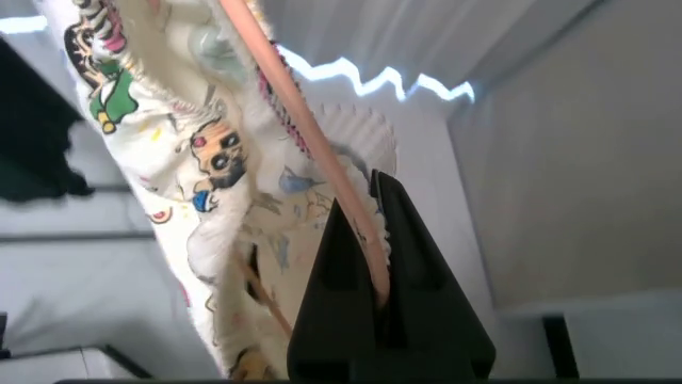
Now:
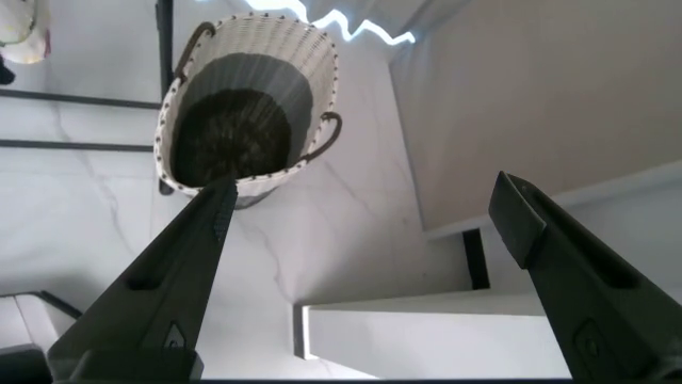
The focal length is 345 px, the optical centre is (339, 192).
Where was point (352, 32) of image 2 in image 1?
[406, 90]
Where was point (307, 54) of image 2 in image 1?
[364, 139]
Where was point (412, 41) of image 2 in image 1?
[472, 96]
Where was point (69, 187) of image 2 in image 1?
[131, 276]
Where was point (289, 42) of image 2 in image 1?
[347, 130]
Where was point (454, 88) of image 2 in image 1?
[524, 150]
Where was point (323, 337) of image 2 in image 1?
out of view
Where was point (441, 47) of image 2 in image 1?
[506, 105]
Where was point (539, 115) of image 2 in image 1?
[637, 190]
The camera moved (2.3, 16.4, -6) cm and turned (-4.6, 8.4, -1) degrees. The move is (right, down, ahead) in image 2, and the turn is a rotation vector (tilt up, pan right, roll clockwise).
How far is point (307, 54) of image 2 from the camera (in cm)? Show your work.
Same point in image 1: (364, 139)
Lens distortion: small
Corrected for the turn = (364, 139) rotated by (4.6, -8.4, 1) degrees = (314, 110)
Shift in y = 110 - 54 = 56 px
Pixels from centre = 110 - 192 = -82 px
Depth = (focal length · move down - pixels from centre · move ahead) / shift = (345 · 16.4 - (-82) · (-6)) / 56 = (5658 - 492) / 56 = 5166 / 56 = 92.2 cm
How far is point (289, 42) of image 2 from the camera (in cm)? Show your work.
Same point in image 1: (347, 130)
Lens distortion: small
Corrected for the turn = (347, 130) rotated by (4.6, -8.4, 1) degrees = (297, 100)
Shift in y = 100 - 42 = 58 px
Pixels from centre = 100 - 192 = -92 px
Depth = (focal length · move down - pixels from centre · move ahead) / shift = (345 · 16.4 - (-92) · (-6)) / 58 = (5658 - 552) / 58 = 5106 / 58 = 88.0 cm
